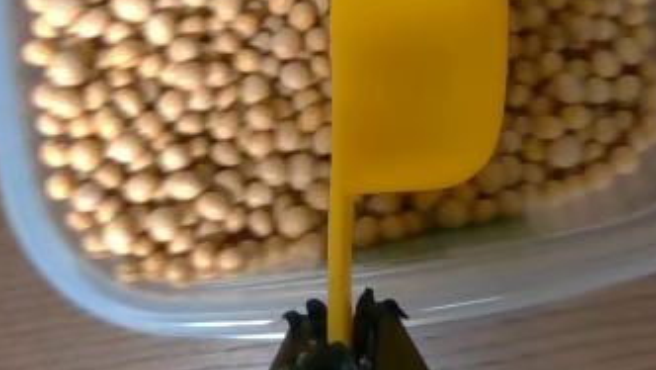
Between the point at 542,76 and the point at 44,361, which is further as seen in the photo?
the point at 44,361

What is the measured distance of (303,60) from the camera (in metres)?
0.144

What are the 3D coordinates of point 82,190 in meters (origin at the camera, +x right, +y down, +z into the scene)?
(-0.052, 0.001, 0.135)

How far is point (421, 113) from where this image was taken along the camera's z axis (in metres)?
0.105

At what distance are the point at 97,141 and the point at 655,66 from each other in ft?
0.416

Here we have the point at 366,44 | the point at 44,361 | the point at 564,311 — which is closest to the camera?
the point at 366,44

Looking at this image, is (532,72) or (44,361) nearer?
(532,72)

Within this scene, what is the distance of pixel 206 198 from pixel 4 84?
1.93 inches

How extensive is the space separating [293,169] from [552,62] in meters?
0.067

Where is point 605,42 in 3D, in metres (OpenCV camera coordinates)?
(0.066, -0.034, 0.151)

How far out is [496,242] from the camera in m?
0.136

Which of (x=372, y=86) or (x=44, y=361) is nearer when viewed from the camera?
(x=372, y=86)

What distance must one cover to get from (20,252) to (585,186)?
0.176 metres

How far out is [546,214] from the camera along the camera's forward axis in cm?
14.9

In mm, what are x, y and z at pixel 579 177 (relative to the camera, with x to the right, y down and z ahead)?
(59, -2, 150)

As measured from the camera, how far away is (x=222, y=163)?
14.1cm

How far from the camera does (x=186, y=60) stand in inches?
5.45

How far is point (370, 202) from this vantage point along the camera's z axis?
0.146m

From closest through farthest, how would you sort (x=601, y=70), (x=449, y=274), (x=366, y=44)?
(x=366, y=44) < (x=449, y=274) < (x=601, y=70)

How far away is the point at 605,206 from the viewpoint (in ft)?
0.470

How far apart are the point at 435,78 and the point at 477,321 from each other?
11.1 centimetres

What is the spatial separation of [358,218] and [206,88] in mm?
44

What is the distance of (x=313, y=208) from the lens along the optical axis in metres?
0.143
